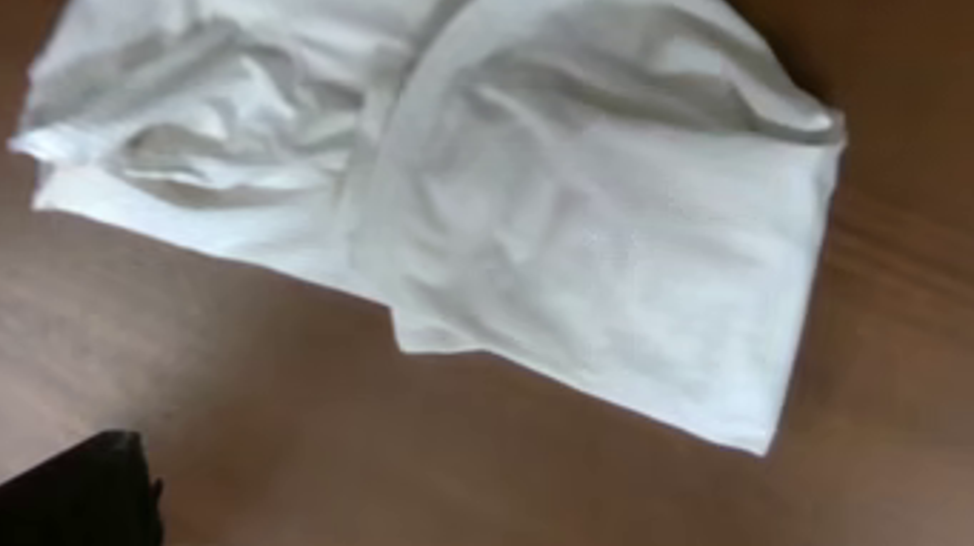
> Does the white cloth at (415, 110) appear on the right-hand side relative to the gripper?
no
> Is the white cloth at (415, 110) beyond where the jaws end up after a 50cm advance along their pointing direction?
no
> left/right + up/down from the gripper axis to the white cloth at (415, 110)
left: 7.6cm / down: 9.5cm
